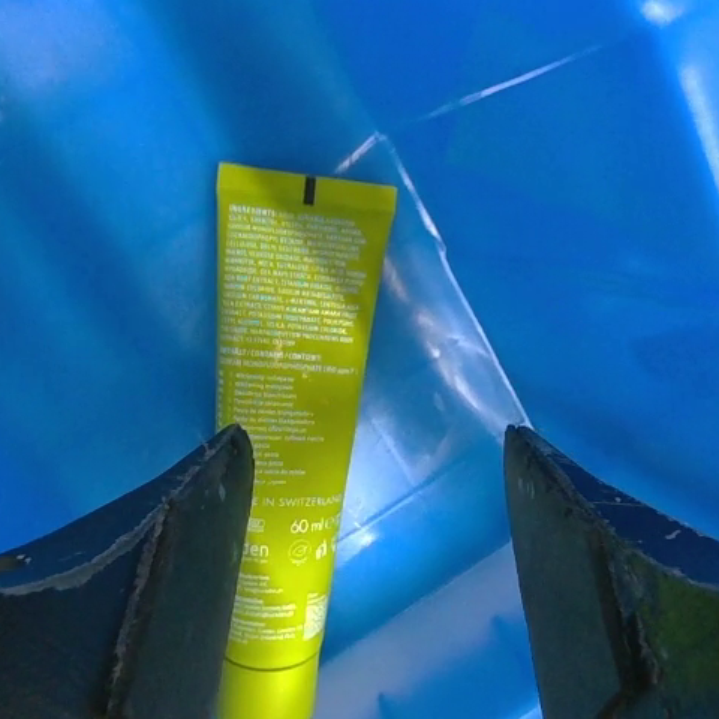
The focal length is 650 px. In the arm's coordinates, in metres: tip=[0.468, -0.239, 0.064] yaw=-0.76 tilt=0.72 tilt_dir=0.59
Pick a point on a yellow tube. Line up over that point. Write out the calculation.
Yellow tube: pixel (303, 225)
Going straight down, the gripper lands at: (363, 420)
Gap right in the picture ≈ -0.014 m
Gap up in the picture ≈ 0.050 m
Picture right, in the arm's axes = (cos(yaw), sin(yaw)) = (cos(-0.76), sin(-0.76)) = (0.725, -0.689)
Picture up, in the arm's axes = (-sin(yaw), cos(yaw)) = (0.689, 0.725)
Move = gap right × picture right + gap up × picture up = -0.014 × (0.725, -0.689) + 0.050 × (0.689, 0.725) = (0.024, 0.046) m
Target = tip + move = (0.468, -0.239) + (0.024, 0.046) = (0.492, -0.193) m
Length of the move = √(0.024² + 0.046²) = 0.052 m
Lined up already (within 0.02 m)? 0.052 ≥ 0.02, so no
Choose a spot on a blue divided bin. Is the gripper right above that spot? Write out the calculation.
Blue divided bin: pixel (691, 288)
Going straight down, the gripper lands at: (363, 420)
Gap right in the picture ≈ 0.032 m
Gap up in the picture ≈ 0.039 m
Picture right, in the arm's axes = (cos(yaw), sin(yaw)) = (cos(-0.76), sin(-0.76)) = (0.725, -0.689)
Picture up, in the arm's axes = (-sin(yaw), cos(yaw)) = (0.689, 0.725)
Move = gap right × picture right + gap up × picture up = 0.032 × (0.725, -0.689) + 0.039 × (0.689, 0.725) = (0.050, 0.006) m
Target = tip + move = (0.468, -0.239) + (0.050, 0.006) = (0.518, -0.233) m
Length of the move = √(0.050² + 0.006²) = 0.050 m
Lined up (within 0.02 m)? 0.050 ≥ 0.02, so no
